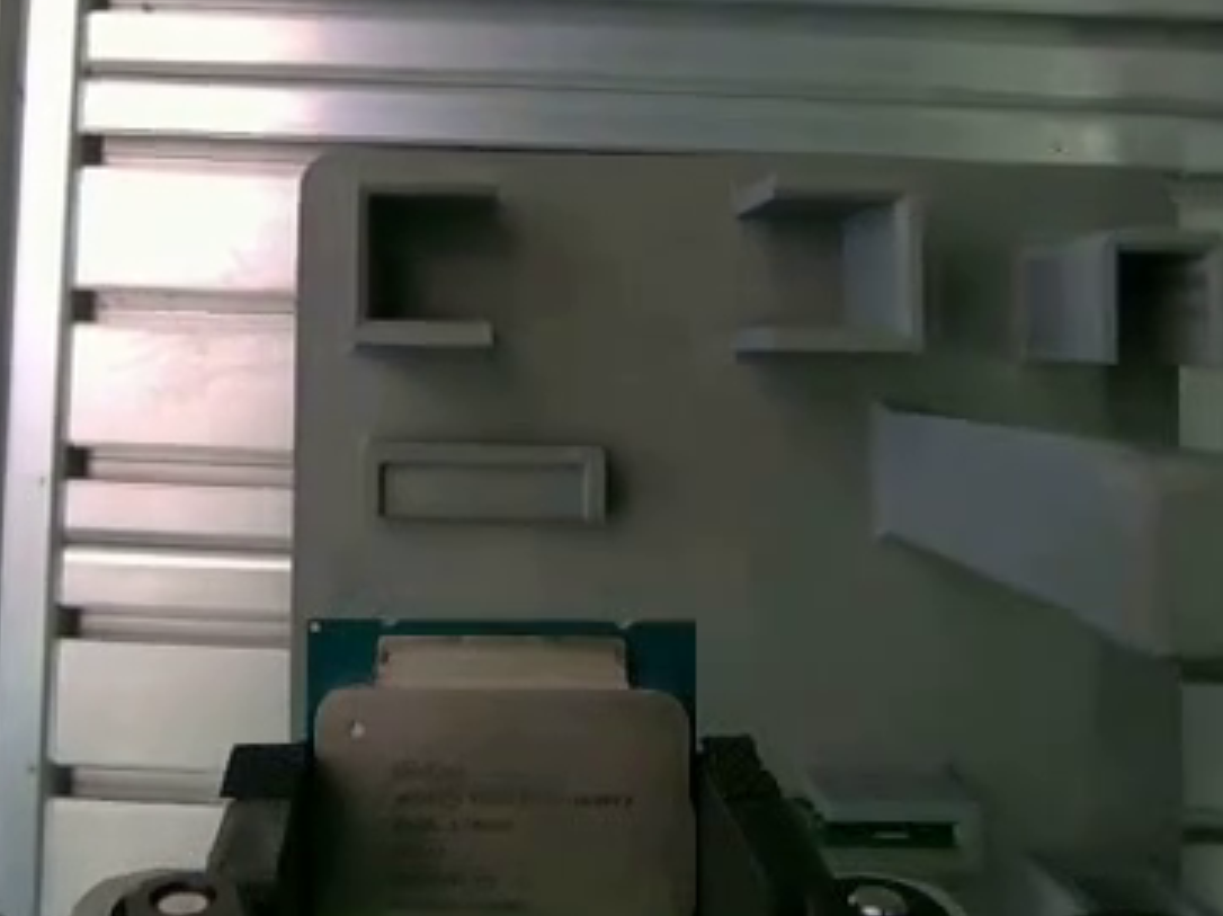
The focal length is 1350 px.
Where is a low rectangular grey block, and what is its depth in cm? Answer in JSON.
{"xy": [1180, 552], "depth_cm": 18.9}
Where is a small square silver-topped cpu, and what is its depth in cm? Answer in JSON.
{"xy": [505, 873], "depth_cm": 14.9}
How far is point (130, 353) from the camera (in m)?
0.34
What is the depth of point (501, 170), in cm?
33.4
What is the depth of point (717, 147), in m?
0.34
